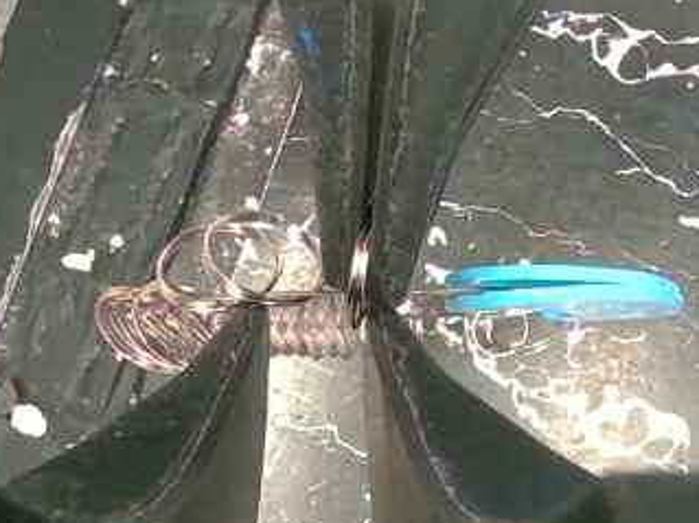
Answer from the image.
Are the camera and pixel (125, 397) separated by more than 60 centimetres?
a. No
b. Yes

a. No

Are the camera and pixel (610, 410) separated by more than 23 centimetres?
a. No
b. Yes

b. Yes

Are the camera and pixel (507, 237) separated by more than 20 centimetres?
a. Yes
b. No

a. Yes

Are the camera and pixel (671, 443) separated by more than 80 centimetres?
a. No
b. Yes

a. No

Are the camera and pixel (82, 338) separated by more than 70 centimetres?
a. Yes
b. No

b. No

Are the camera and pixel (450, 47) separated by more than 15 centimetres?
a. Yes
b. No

b. No

